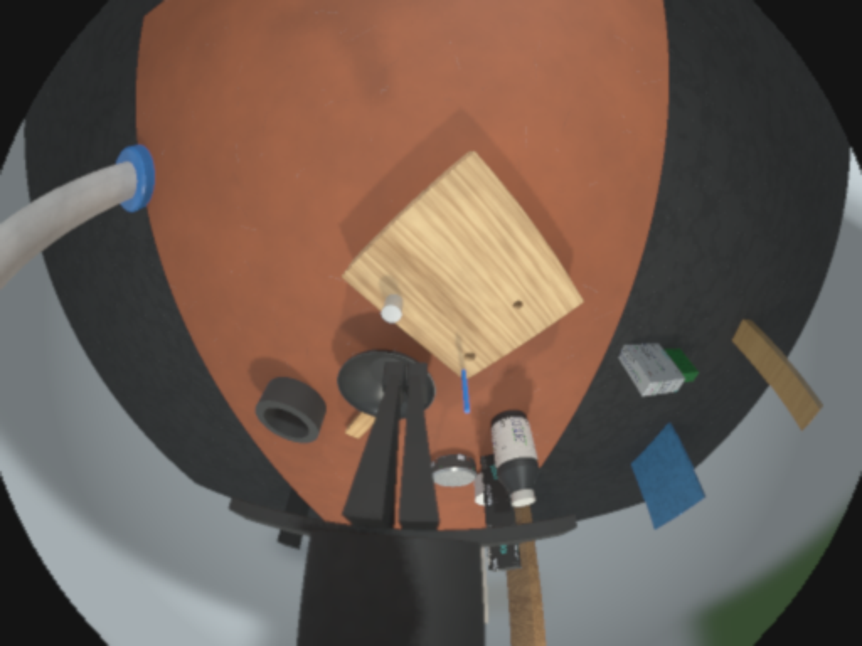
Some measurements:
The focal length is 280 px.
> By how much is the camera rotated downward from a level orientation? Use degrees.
56
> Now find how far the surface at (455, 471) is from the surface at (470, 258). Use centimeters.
38.8
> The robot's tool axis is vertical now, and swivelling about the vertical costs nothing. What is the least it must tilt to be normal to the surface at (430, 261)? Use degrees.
0
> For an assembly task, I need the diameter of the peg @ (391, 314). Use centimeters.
1.7
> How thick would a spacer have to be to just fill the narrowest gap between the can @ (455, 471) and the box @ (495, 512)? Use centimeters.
1.0
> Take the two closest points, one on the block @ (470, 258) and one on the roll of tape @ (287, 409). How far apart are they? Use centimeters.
20.2
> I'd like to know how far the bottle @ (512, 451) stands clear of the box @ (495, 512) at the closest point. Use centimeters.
6.9
